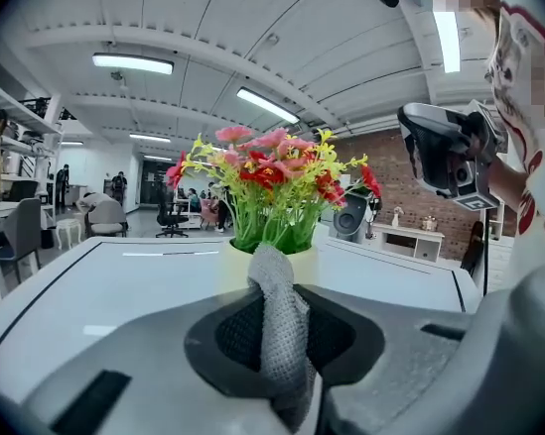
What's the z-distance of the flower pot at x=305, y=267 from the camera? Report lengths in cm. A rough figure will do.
14 cm
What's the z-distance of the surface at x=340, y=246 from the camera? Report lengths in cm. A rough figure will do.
48 cm
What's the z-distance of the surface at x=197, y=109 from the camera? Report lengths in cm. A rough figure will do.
286 cm
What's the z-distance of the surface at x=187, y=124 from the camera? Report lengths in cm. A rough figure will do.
357 cm
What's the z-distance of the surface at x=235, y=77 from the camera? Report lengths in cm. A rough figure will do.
191 cm
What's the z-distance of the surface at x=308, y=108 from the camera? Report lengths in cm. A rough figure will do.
238 cm
